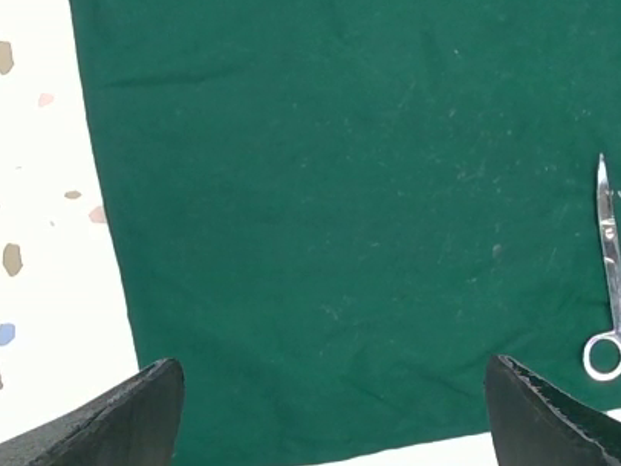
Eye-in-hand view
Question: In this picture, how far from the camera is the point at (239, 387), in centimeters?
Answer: Approximately 35.9 cm

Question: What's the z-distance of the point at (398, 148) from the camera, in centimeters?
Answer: Approximately 35.8 cm

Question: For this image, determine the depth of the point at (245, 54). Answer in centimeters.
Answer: Approximately 36.4 cm

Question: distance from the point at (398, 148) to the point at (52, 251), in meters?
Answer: Approximately 0.216 m

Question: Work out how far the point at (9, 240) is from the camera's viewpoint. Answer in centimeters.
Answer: Approximately 37.4 cm

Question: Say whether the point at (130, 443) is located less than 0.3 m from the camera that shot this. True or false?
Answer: True

